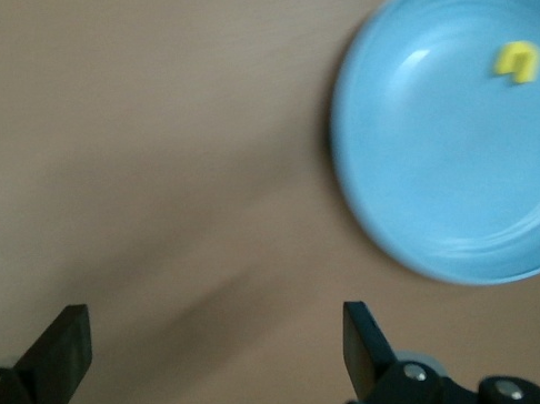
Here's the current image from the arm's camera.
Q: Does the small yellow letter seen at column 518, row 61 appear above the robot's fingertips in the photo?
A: Yes.
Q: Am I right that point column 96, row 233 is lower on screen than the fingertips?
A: No.
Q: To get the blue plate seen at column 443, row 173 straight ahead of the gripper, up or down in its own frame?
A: It's up in the gripper's frame.
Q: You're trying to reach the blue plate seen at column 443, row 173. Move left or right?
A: The blue plate seen at column 443, row 173? right.
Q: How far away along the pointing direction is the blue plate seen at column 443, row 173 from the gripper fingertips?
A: That'd be 11.5cm.
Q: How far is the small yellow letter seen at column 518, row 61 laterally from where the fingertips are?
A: From here, 18.5cm right.
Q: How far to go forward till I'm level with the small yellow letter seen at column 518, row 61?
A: Still 11.9cm.
